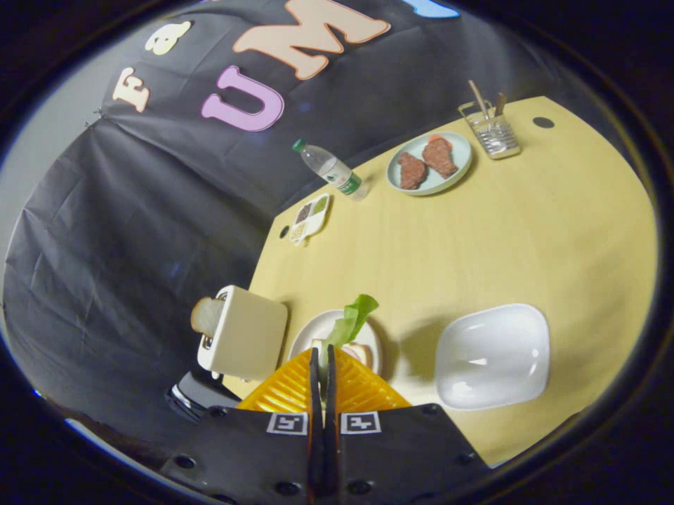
Question: What is the depth value of the white square tray @ (x=493, y=356)? I need it in centimetres. Round it.
Answer: ~20cm.

Question: Do you think the small divided dish @ (x=310, y=217) or point (x=443, y=188) is closer to the camera?
Answer: Point (x=443, y=188).

Question: Figure out whether point (x=503, y=368) or the round white plate @ (x=305, y=335) is nearer the camera.
Answer: Point (x=503, y=368).

Question: From this vantage point, how far off is the cream toaster @ (x=244, y=335)? I need it in centimetres. Round it.
Answer: ~42cm.

Question: Does the camera see the yellow table @ (x=469, y=245) at a greater distance than point (x=192, y=202)? Yes or no?
Answer: No.

